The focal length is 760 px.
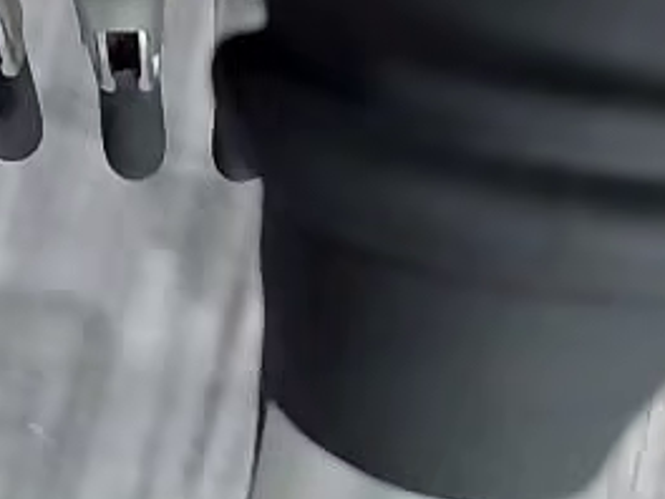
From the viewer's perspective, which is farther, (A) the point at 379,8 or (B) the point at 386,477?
(B) the point at 386,477

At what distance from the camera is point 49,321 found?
57.8 cm

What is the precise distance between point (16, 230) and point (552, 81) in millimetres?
576

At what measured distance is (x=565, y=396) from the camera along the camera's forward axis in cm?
7.8

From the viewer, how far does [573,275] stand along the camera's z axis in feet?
0.231

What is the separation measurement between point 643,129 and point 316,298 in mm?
32

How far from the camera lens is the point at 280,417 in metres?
0.093

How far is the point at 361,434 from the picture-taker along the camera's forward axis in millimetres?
85

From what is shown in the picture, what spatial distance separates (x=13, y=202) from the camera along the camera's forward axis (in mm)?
580

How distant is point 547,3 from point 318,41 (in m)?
0.020

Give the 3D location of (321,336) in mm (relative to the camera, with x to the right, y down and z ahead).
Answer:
(-1, 9, 81)

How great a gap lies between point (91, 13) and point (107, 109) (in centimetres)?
2.5

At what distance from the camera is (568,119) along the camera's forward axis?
67mm

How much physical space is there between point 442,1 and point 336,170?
0.057 feet

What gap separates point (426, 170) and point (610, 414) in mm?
34

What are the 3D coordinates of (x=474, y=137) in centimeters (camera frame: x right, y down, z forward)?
(1.2, -0.9, 6.8)

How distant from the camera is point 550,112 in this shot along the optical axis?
0.220 feet

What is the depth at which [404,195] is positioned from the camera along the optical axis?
7.2 centimetres

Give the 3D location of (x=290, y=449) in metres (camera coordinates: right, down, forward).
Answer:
(-0.005, 0.025, 0.092)
